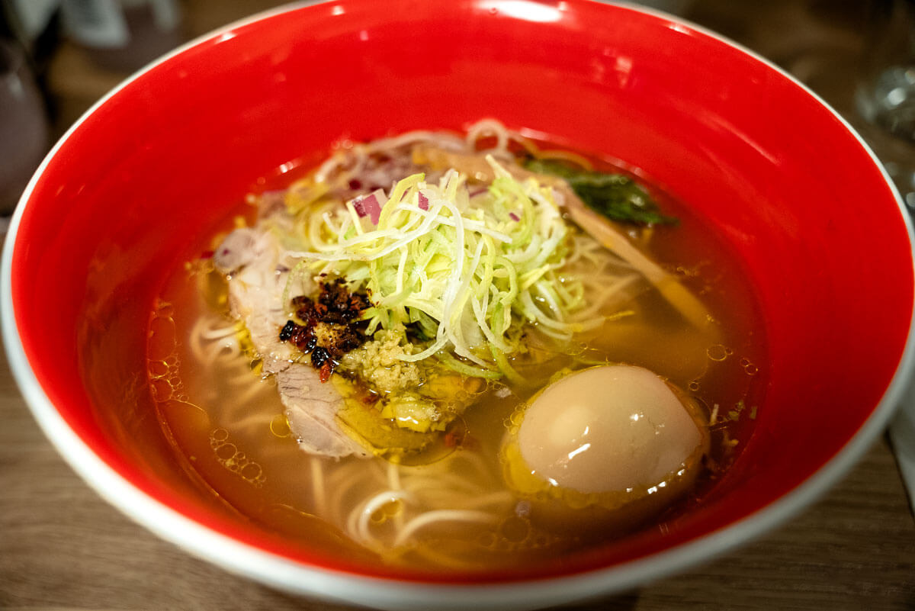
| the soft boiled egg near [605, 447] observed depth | 215 millimeters |
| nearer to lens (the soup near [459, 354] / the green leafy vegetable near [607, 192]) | the soup |
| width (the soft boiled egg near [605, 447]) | 40 millimeters |
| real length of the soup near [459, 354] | 169 millimeters |
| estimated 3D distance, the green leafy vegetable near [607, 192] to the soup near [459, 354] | 86 millimeters |
